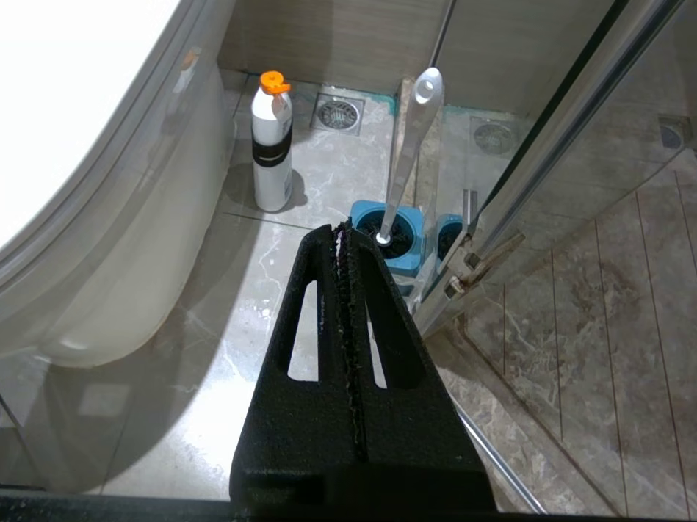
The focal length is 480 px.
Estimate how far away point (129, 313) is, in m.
0.64
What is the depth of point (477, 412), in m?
0.63
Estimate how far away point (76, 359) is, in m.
0.67
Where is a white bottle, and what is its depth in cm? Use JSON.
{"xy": [272, 109], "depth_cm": 63.5}
